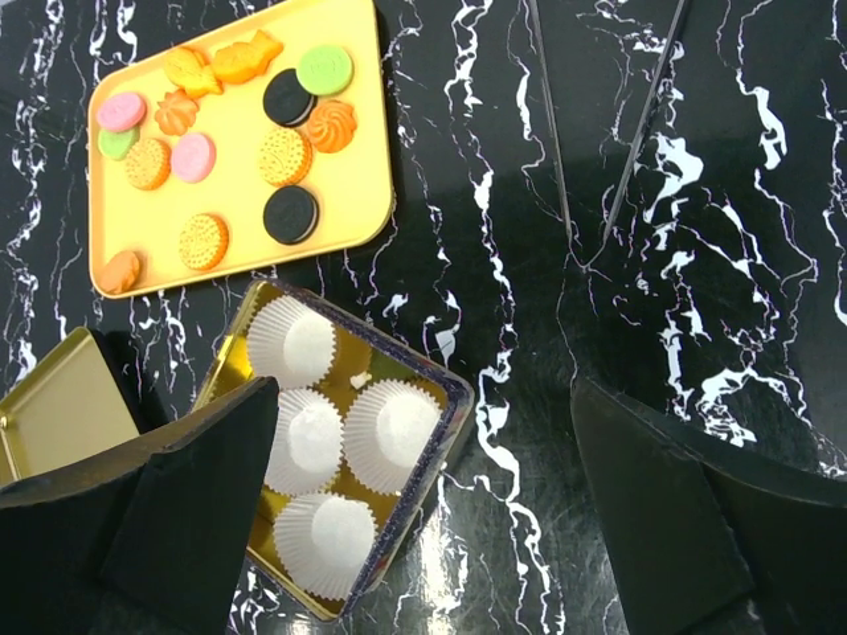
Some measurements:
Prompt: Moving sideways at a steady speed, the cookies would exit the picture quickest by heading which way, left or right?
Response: Left.

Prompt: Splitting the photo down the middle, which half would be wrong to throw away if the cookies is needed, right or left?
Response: Left.

